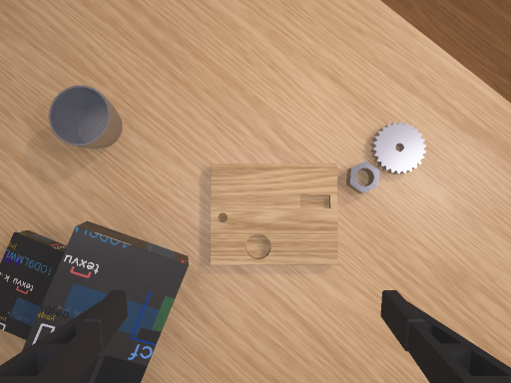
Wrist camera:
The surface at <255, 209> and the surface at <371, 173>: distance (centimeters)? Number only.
11.2

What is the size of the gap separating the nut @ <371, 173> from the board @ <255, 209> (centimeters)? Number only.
1.1

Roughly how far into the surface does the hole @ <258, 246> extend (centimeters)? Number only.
0.9

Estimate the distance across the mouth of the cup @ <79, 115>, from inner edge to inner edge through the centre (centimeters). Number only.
4.9

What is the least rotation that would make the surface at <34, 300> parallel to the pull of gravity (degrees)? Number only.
90

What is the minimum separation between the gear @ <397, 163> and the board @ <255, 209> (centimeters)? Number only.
3.6

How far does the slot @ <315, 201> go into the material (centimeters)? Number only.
0.6

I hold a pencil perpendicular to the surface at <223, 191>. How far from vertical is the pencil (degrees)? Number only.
0

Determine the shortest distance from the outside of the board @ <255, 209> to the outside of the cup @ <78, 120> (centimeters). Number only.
8.9

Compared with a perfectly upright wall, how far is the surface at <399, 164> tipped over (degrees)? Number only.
90

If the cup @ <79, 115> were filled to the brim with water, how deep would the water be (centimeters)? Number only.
3.2

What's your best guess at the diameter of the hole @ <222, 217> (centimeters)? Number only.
0.9

